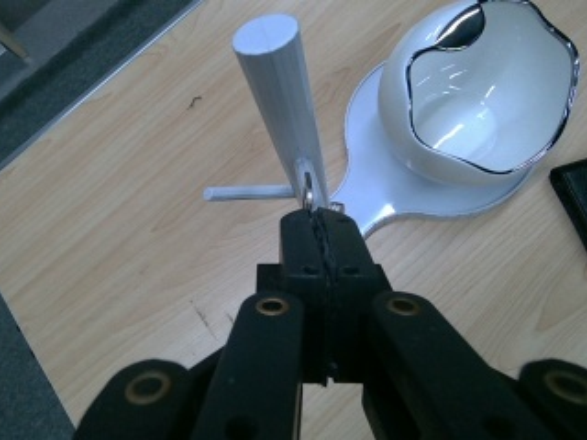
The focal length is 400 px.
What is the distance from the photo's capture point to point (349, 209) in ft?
1.155

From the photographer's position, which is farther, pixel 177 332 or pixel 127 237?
pixel 127 237

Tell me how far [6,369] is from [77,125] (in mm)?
915

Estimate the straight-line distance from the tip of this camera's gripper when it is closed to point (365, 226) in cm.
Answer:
23.9

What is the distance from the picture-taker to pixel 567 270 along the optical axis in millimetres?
328

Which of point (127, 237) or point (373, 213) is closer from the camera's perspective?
point (373, 213)

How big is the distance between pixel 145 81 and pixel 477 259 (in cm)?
38.0

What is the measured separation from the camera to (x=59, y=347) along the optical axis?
14.32 inches

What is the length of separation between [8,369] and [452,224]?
3.816ft

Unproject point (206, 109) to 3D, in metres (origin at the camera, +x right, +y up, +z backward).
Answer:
(-0.092, 0.116, -0.413)

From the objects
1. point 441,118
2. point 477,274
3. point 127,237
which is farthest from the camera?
point 127,237

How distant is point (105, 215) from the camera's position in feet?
1.294

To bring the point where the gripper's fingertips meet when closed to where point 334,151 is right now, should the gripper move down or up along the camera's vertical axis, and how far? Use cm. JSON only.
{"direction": "up", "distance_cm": 7.3}

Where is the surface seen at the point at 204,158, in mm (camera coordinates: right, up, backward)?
(-90, 62, -398)

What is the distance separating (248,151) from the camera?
0.394 meters

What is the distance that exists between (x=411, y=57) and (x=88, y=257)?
1.109ft

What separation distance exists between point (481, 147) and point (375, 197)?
10.0 centimetres

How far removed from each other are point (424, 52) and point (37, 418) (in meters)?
1.173

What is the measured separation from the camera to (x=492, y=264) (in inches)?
13.24

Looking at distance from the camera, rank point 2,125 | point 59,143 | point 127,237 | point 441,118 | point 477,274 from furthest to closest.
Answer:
point 2,125, point 59,143, point 127,237, point 441,118, point 477,274

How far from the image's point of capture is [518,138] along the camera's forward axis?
32.5 cm

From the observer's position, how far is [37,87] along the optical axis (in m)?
1.230

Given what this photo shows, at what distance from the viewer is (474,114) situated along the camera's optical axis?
14.02 inches

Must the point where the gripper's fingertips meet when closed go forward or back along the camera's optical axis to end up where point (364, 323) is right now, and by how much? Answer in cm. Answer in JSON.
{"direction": "back", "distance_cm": 3.1}

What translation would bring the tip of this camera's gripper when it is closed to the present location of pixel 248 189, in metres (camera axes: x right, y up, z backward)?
(-0.028, 0.024, -0.102)

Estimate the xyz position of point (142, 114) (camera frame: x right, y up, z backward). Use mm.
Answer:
(-164, 114, -422)

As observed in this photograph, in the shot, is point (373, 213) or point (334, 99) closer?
point (373, 213)
